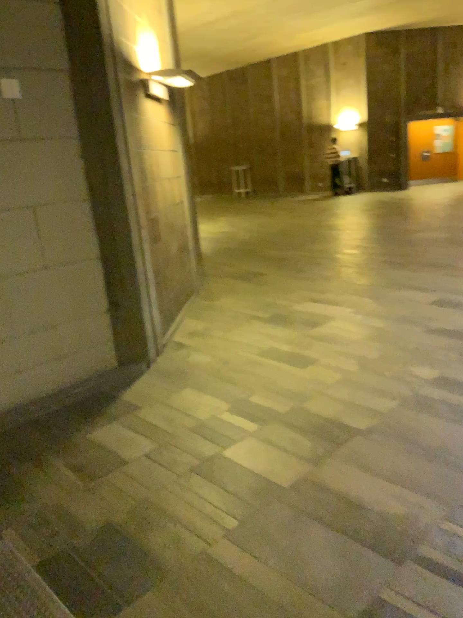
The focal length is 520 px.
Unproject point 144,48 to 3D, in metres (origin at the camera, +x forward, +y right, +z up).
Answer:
(3.84, -0.64, 1.88)

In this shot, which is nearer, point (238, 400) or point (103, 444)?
point (103, 444)

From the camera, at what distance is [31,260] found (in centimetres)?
327

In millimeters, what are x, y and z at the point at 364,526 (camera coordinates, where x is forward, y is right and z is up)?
(2029, 525, -879)

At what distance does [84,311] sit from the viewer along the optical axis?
3.58 m

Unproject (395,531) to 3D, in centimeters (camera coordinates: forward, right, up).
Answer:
(199, 64, -88)

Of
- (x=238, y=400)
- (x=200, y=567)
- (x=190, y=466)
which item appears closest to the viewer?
(x=200, y=567)

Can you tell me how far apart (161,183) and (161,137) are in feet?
1.27

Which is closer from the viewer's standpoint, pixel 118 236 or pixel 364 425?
pixel 364 425

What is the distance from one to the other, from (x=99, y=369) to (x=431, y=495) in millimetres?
2380

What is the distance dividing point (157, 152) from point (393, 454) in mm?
2966

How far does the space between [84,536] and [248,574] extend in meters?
0.72

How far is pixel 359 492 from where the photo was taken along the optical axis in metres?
2.23

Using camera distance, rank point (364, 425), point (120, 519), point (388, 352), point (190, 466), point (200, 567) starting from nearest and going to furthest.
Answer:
point (200, 567) < point (120, 519) < point (190, 466) < point (364, 425) < point (388, 352)

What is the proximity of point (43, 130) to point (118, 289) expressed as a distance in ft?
3.76

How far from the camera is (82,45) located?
3248mm

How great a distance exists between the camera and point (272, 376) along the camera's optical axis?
3.51 meters

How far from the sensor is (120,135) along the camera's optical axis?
3449 mm

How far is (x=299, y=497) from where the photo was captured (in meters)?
2.24

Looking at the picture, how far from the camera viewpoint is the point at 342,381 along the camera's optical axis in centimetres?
334

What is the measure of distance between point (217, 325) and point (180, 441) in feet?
6.52

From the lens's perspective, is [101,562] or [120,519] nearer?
[101,562]

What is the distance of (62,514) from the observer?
2.27 meters
